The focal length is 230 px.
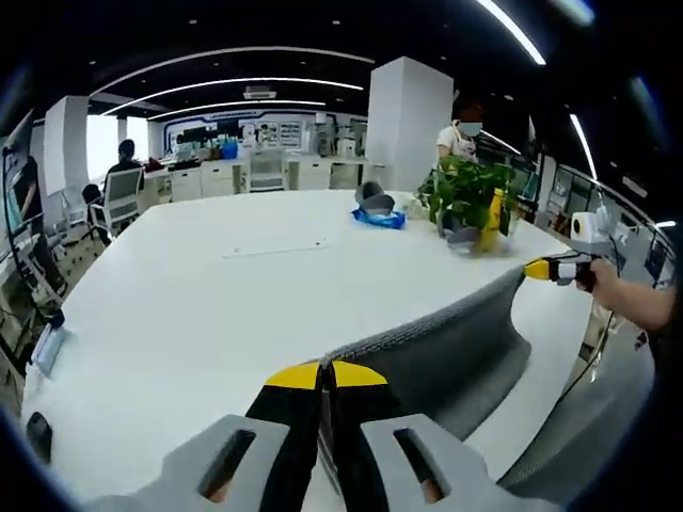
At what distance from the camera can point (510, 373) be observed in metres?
0.220

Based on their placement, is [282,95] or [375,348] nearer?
[375,348]

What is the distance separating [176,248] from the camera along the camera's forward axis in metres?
0.490

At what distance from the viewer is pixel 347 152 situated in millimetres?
3403

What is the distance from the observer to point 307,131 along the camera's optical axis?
3.367m

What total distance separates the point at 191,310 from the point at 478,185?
0.795 metres

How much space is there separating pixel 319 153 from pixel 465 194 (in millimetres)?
3111

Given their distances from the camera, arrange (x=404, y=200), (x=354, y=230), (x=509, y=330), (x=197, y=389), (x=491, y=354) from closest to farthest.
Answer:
(x=197, y=389) < (x=491, y=354) < (x=509, y=330) < (x=354, y=230) < (x=404, y=200)

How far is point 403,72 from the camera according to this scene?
2335 mm

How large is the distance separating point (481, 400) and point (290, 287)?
0.358 meters

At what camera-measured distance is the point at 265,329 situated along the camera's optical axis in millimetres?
308

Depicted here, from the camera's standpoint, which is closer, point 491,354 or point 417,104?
point 491,354

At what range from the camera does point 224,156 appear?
2.904 metres

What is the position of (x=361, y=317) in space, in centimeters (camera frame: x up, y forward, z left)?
(-9.2, 34.9, -4.4)

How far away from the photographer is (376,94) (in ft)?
10.247

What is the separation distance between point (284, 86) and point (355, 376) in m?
6.504

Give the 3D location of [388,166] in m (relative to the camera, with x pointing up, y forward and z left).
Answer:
(1.412, 3.172, -0.849)
